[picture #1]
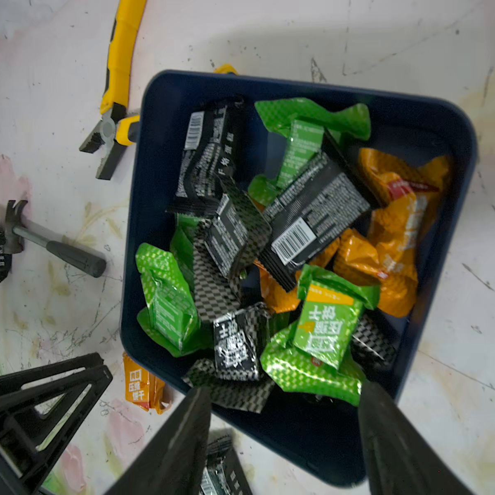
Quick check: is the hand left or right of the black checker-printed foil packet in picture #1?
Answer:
left
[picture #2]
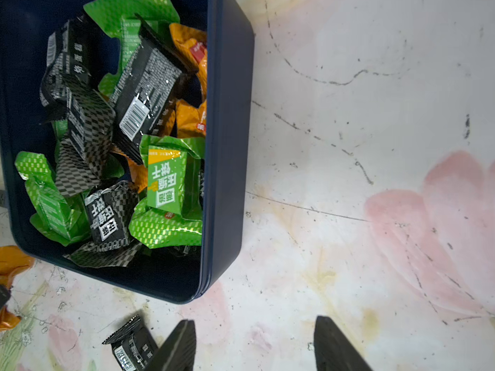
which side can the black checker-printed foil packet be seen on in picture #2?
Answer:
left
